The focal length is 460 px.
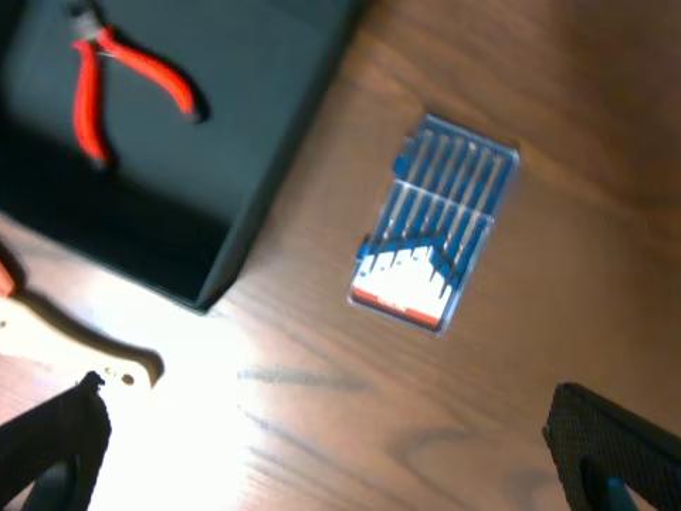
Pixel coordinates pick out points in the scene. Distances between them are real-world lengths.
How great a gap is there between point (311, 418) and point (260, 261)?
0.386 feet

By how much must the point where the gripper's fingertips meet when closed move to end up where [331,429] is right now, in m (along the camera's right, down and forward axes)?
(-0.003, 0.090, 0.235)

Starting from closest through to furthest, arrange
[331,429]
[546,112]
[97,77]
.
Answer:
[97,77] → [546,112] → [331,429]

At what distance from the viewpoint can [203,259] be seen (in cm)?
29.9

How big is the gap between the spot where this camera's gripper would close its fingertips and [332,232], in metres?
0.223

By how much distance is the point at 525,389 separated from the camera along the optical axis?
0.333 m

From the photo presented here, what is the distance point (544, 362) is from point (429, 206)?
5.48 inches

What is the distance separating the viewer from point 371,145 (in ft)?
1.002

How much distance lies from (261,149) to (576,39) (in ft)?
0.715

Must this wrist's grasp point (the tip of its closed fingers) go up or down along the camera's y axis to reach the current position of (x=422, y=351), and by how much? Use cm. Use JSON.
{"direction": "down", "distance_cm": 3.3}

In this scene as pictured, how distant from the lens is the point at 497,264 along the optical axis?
0.320 m

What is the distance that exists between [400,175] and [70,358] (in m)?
0.256

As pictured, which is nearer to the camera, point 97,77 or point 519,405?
point 97,77

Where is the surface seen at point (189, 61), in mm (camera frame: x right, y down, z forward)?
(-98, -125, 292)

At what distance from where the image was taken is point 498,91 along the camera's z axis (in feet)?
1.000

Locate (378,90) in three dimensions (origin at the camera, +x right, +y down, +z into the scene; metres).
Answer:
(0.024, -0.108, 0.301)

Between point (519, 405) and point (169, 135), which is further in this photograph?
point (519, 405)

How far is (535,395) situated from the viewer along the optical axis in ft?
1.095

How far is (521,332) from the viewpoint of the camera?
32.7cm

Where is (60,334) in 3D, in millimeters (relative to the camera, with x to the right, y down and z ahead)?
(-188, 53, 301)

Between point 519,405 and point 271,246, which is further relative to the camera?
point 519,405

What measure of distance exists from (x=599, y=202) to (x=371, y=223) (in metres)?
0.156

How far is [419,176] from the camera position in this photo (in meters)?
0.308

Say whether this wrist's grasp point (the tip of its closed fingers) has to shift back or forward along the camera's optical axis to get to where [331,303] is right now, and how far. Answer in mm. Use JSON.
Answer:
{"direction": "forward", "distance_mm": 223}

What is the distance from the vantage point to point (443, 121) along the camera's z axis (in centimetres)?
30.5

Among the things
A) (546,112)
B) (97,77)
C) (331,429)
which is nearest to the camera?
(97,77)

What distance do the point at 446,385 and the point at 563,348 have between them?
0.087 metres
